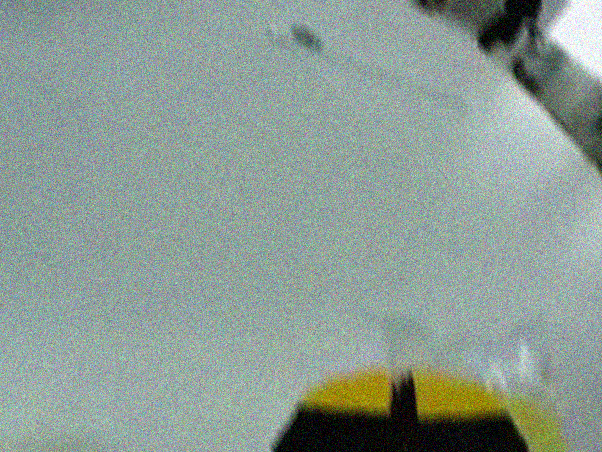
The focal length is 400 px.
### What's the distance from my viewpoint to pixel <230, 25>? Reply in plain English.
Looking through the camera, pixel <230, 25> is about 35 centimeters away.

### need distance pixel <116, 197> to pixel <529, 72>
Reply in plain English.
In the real scene, pixel <116, 197> and pixel <529, 72> are separated by 469 centimeters, point to point.

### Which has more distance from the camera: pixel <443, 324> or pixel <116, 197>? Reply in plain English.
Between pixel <116, 197> and pixel <443, 324>, the greater distance from the camera belongs to pixel <443, 324>.

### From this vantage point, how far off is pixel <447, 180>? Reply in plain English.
The range from the camera to pixel <447, 180> is 33 centimeters.

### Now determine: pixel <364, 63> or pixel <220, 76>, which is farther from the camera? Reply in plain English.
Between pixel <220, 76> and pixel <364, 63>, the one that lies farther from the camera is pixel <364, 63>.

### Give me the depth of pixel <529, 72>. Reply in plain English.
From the viewpoint of this photo, pixel <529, 72> is 370 centimeters away.

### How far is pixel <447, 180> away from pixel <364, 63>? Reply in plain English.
As the crow flies, pixel <447, 180> to pixel <364, 63> is 19 centimeters.

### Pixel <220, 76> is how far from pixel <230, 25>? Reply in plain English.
A straight line from pixel <230, 25> to pixel <220, 76> would be 10 centimeters long.

